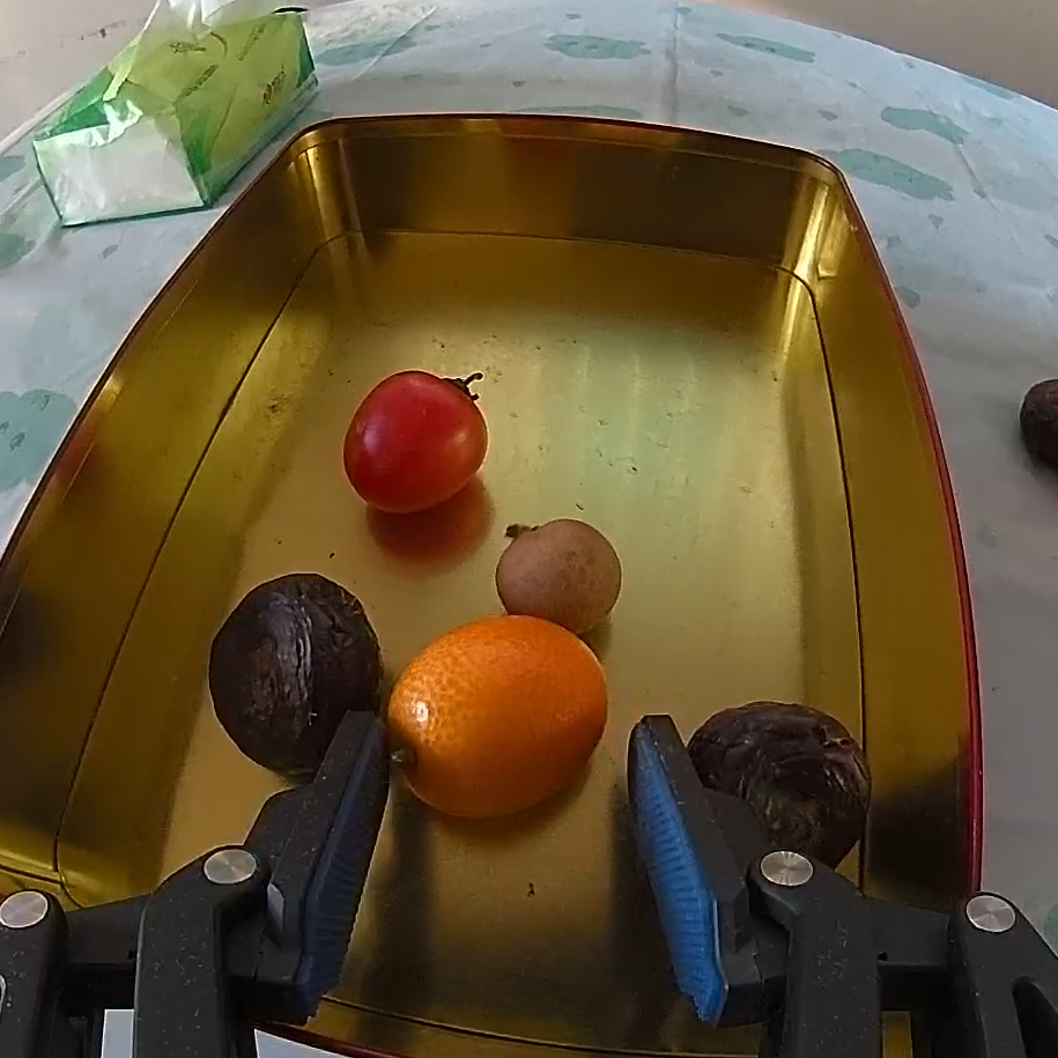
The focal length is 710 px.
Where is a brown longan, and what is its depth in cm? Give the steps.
Pixel: (557, 575)
Edge pixels: (501, 554), (620, 590)
Apparent size = √((620 - 501)² + (590 - 554)²) = 124 px
Real size ≈ 2.6 cm
Depth = focal length × real size / apparent size = 710 × 2.6 / 124 = 14.9 cm
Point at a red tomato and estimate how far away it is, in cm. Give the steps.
Pixel: (414, 441)
Edge pixels: (343, 442), (488, 442)
Apparent size = 488 - 343 = 145 px
Real size ≈ 3.3 cm
Depth = focal length × real size / apparent size = 710 × 3.3 / 145 = 16.2 cm
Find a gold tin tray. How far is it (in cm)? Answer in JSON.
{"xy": [733, 250], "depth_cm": 22.1}
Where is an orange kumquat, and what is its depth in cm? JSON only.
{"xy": [498, 716], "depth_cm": 11.7}
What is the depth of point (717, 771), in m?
0.112
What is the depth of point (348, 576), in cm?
16.7
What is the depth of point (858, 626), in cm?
15.4
